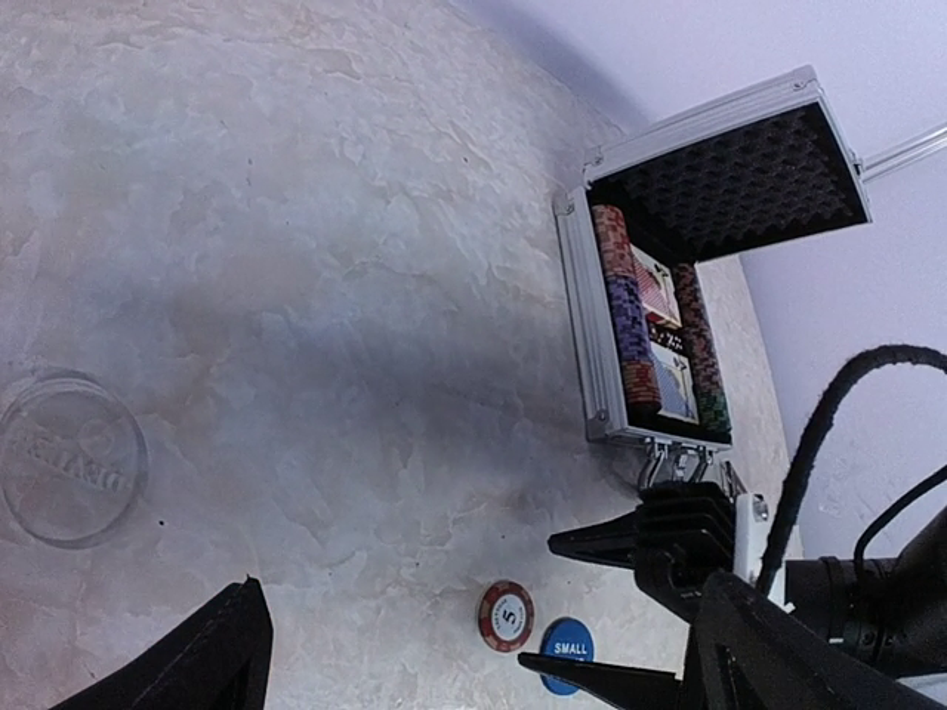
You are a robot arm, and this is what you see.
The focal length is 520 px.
### How far must you still advance to be level with the red poker chip at (505, 614), in millimetres? Answer in JSON.
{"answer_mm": 109}

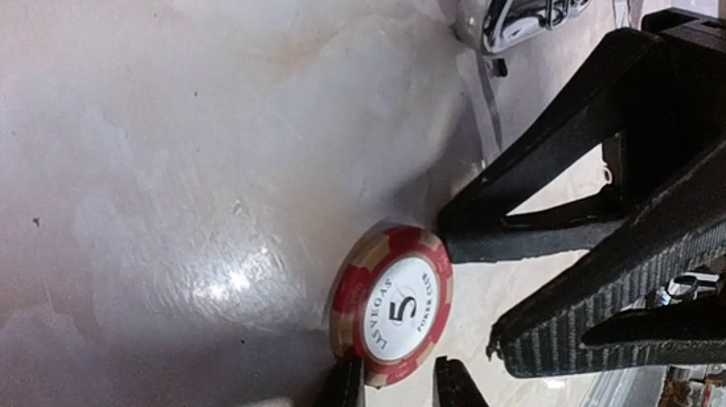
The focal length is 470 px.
### How far must you still advance to be level with the red poker chip at (392, 304), in millimetres? Answer in JSON.
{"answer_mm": 13}

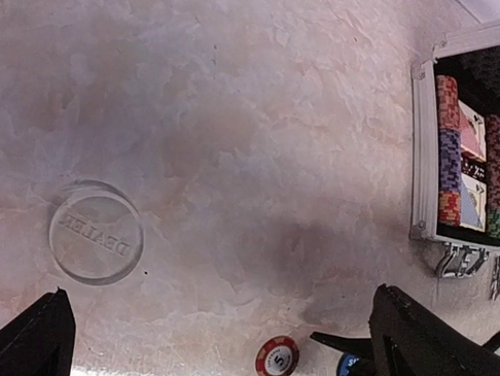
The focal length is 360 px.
### How far must you still advance to be level with the red chip at (278, 357), in millimetres? Answer in JSON.
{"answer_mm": 84}

